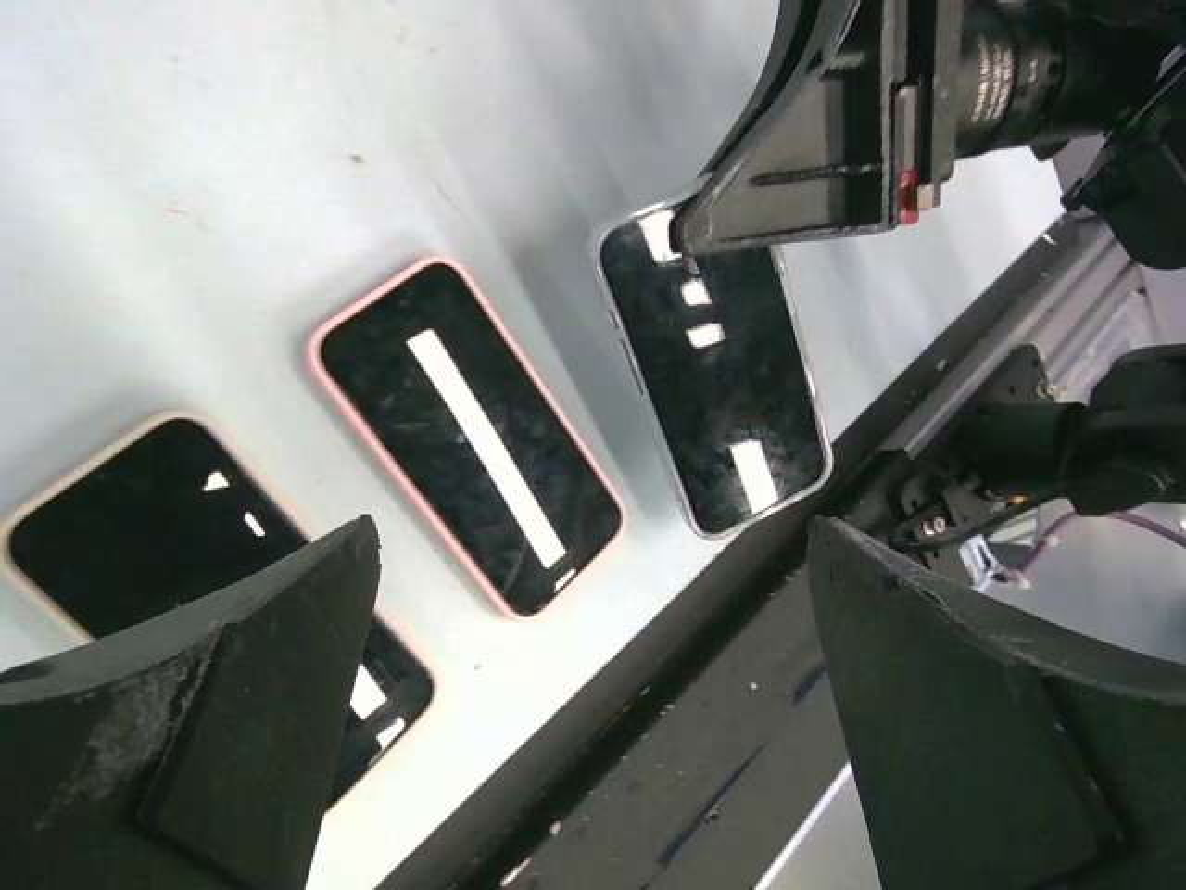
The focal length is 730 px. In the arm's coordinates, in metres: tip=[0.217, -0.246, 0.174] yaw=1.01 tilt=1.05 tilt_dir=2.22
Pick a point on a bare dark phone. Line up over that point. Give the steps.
Bare dark phone: at (162, 520)
Going straight down, the gripper lands at: (384, 519)
Error right in the image ≈ -0.077 m
Error up in the image ≈ 0.002 m
Image right, in the arm's axes = (cos(yaw), sin(yaw)) = (cos(1.01), sin(1.01)) = (0.532, 0.847)
Image up, in the arm's axes = (-sin(yaw), cos(yaw)) = (-0.847, 0.532)
Move = error right × image right + error up × image up = -0.077 × (0.532, 0.847) + 0.002 × (-0.847, 0.532) = (-0.043, -0.064) m
New position = tip + move = (0.217, -0.246) + (-0.043, -0.064) = (0.174, -0.310) m
Distance to move = √((-0.043)² + (-0.064)²) = 0.077 m
Lined up to begin with (within 0.02 m)? 0.077 ≥ 0.02, so no
